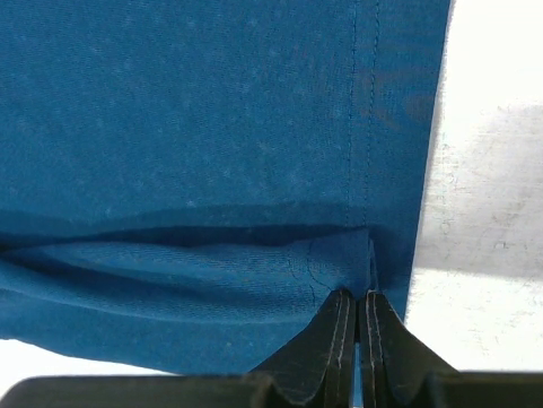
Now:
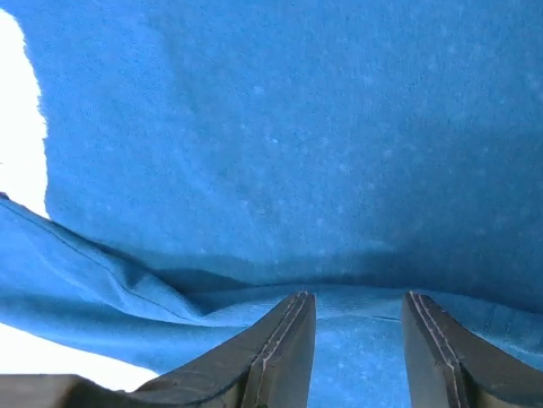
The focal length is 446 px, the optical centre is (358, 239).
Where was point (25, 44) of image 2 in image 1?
out of view
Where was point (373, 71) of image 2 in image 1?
out of view
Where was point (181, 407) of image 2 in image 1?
on the gripper
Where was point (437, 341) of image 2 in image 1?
on the gripper
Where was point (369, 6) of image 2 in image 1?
out of view
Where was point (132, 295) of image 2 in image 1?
out of view
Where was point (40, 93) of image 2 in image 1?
out of view
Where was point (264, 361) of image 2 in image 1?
on the gripper
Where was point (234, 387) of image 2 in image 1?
on the gripper
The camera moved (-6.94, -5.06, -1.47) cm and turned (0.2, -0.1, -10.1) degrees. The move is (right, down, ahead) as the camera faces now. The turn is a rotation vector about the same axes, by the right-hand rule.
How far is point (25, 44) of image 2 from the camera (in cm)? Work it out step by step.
In image 1: out of view, so can't triangulate
Estimated depth: about 18.6 cm
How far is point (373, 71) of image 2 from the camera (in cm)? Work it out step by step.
In image 1: out of view, so can't triangulate
Estimated depth: about 14.5 cm
